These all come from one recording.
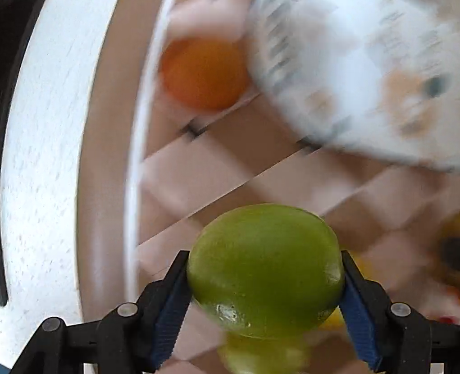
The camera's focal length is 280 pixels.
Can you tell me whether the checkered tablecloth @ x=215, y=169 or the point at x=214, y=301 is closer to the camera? point at x=214, y=301
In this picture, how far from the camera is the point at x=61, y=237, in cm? 18.5
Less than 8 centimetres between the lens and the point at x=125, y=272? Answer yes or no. No
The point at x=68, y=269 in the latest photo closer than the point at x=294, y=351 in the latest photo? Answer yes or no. No
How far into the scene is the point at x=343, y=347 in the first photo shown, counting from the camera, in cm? 19.7
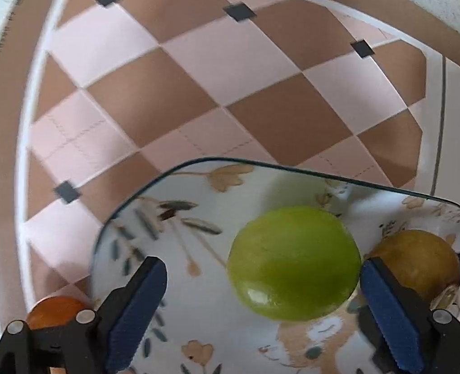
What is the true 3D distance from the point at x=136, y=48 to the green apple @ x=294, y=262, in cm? 13.9
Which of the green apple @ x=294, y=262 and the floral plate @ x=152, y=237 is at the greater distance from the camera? floral plate
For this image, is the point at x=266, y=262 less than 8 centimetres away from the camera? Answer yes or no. No
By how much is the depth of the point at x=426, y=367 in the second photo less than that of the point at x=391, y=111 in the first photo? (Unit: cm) 13.9
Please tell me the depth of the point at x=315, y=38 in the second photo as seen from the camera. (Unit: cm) 14.6
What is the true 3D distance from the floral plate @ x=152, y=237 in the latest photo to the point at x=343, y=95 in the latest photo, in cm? 13.8
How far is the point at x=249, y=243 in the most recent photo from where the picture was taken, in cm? 12.1
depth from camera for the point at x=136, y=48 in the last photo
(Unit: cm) 13.7
